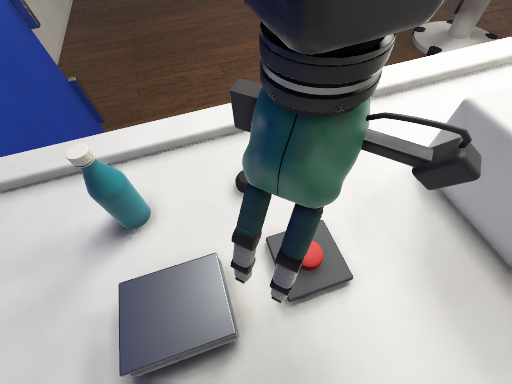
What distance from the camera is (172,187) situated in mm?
570

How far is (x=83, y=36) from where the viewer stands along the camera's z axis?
9.216ft

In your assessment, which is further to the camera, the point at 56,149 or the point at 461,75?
the point at 461,75

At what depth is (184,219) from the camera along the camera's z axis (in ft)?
1.716

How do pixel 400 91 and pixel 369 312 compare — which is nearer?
pixel 369 312

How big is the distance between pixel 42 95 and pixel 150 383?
1187mm

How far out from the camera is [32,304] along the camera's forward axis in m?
0.442

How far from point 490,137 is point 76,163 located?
64.5 centimetres

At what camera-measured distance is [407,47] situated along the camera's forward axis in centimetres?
239.9

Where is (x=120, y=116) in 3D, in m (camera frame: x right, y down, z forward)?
(-1.084, -0.604, 2.010)

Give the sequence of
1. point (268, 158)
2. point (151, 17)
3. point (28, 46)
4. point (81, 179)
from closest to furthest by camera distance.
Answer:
point (268, 158) < point (81, 179) < point (28, 46) < point (151, 17)

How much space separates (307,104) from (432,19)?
3655 mm

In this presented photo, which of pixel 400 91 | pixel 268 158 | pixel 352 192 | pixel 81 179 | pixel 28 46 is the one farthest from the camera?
pixel 28 46

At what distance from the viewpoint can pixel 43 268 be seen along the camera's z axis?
1.566ft

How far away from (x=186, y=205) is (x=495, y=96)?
1.961 ft

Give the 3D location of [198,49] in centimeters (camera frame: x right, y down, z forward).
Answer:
(-58.2, -144.3, 254.3)

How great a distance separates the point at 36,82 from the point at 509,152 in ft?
4.832

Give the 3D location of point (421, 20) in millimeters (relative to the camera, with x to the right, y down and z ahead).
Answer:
(60, -62, 91)

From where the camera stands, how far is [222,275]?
0.396 m

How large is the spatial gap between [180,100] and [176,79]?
12.52 inches

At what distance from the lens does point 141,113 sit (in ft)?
6.625

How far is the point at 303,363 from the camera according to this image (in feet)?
1.240

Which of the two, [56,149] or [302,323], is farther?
[56,149]
